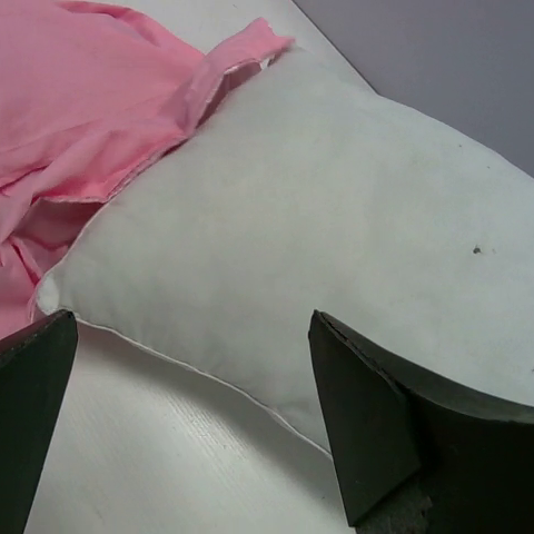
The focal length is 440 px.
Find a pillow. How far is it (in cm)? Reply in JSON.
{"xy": [317, 195], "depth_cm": 29.9}
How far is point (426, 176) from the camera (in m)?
0.30
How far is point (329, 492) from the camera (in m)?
0.40
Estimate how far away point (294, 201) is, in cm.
29.9
